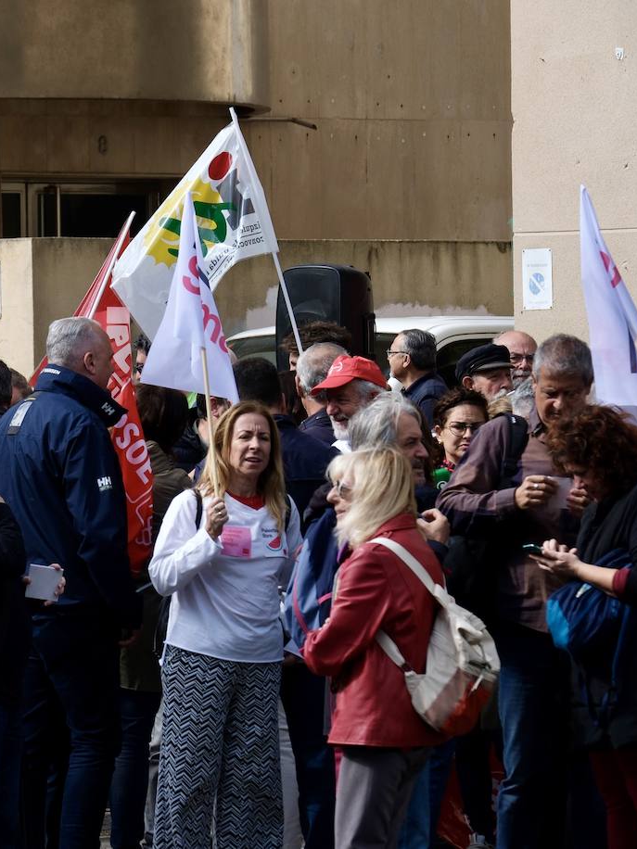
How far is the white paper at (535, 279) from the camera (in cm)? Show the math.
Endpoints: (536, 248), (538, 310)
True size ≈ 40.3 cm
Apparent size = √((538 - 536)² + (310 - 248)²) = 62 px
Focal length ≈ 3800 px
Depth = focal length × true size / apparent size = 3800 × 40.3 / 62 = 2470.0 cm
